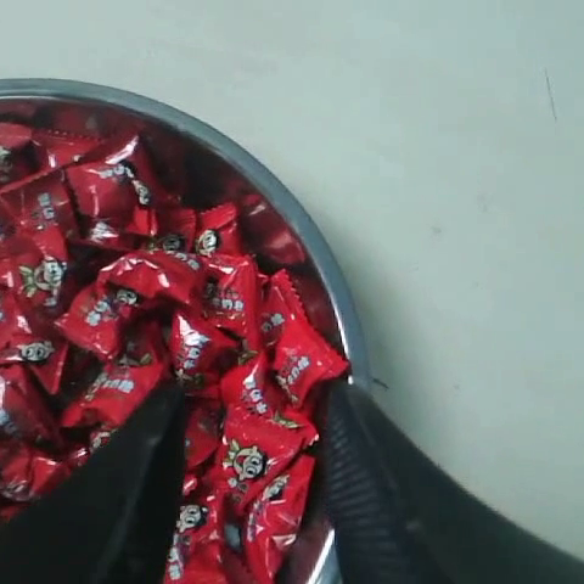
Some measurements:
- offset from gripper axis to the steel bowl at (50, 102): left: 7.5 cm; up: 5.0 cm
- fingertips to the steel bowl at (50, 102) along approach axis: 12.8 cm
